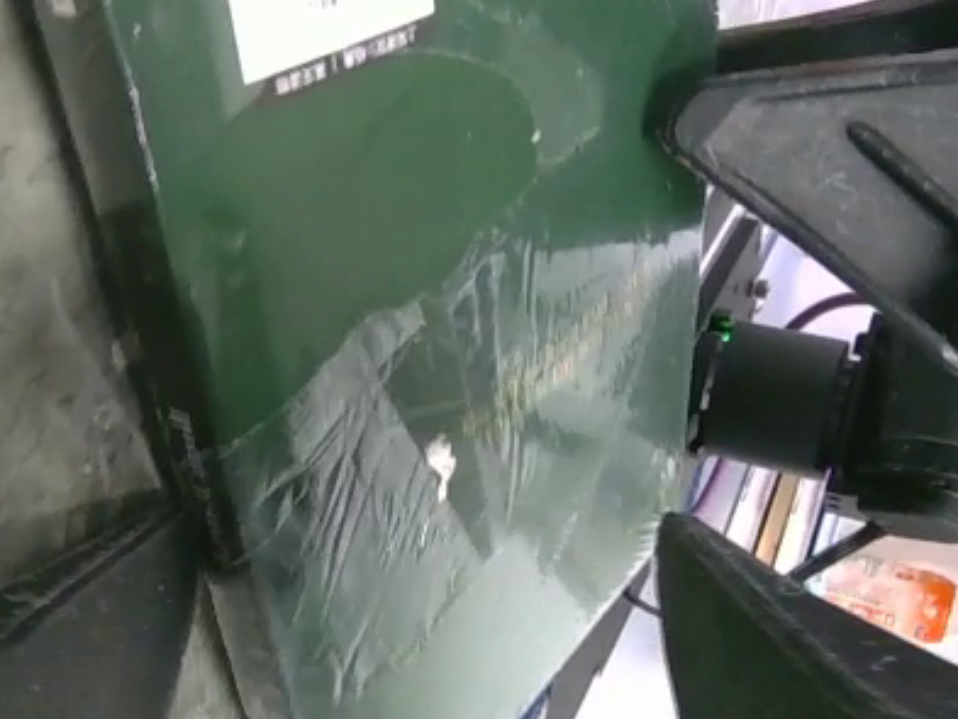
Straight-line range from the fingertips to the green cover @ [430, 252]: 43 millimetres.
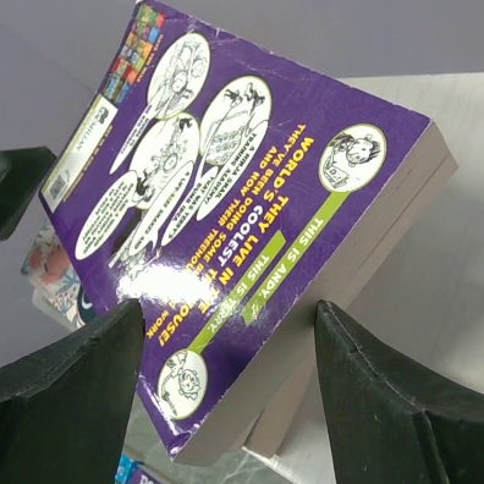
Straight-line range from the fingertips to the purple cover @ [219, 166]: 62 millimetres.
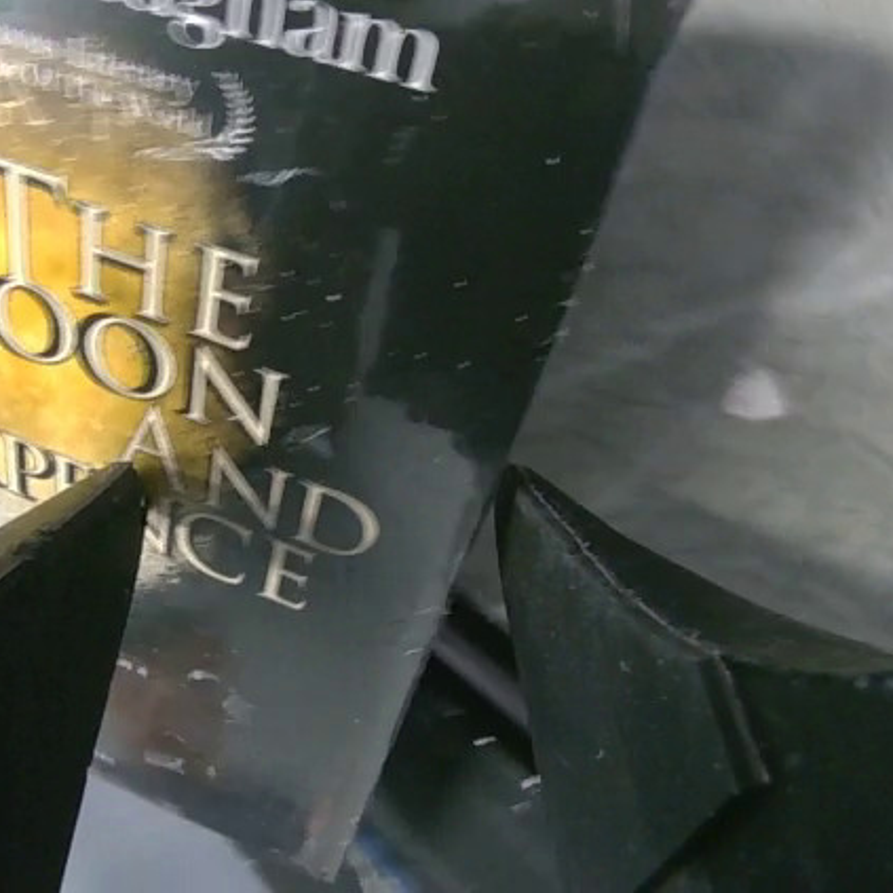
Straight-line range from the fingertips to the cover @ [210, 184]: 59 millimetres.
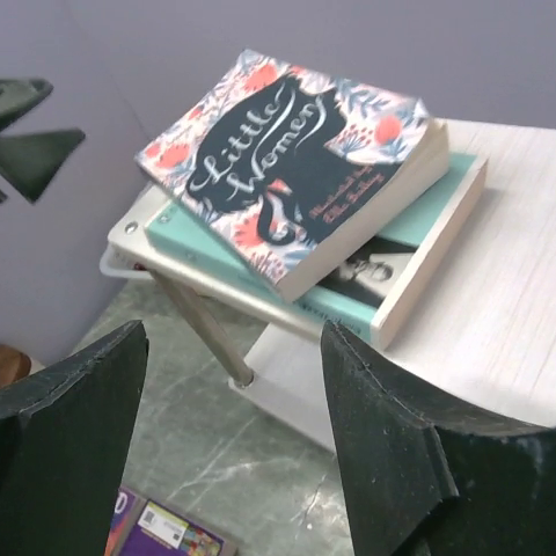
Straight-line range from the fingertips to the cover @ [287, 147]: 175 millimetres.
